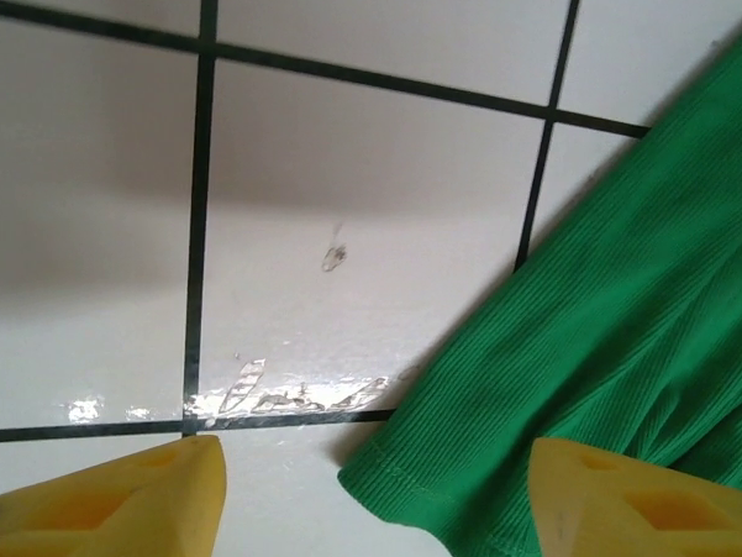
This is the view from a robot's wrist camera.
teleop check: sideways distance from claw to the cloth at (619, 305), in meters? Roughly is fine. Right: 0.09 metres.
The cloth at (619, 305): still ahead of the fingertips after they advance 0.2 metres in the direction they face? No.
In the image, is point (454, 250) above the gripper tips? Yes.
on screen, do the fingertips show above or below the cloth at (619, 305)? Below.
